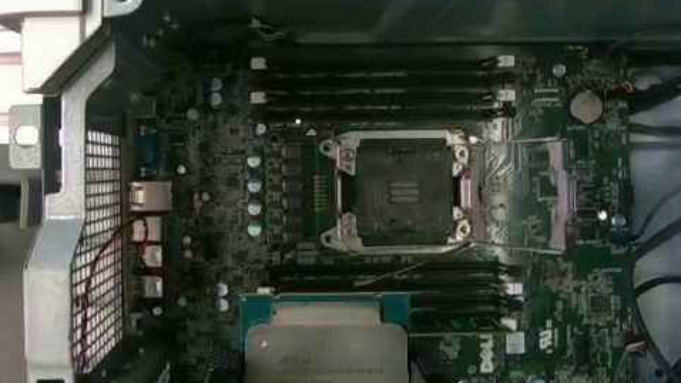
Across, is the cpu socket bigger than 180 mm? no
